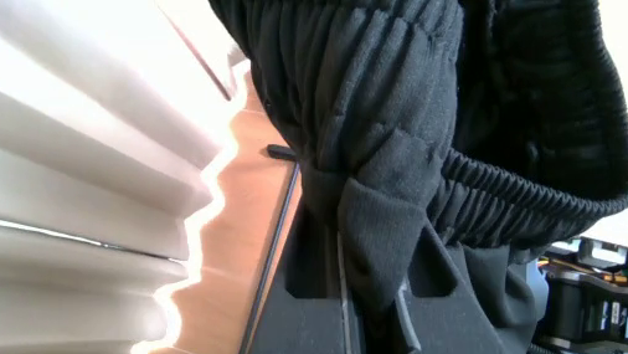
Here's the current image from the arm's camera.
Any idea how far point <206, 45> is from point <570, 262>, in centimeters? 109.1 centimeters
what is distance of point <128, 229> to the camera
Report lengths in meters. 1.026 meters
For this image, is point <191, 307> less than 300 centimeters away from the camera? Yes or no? yes
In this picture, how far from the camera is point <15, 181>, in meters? 0.725 meters
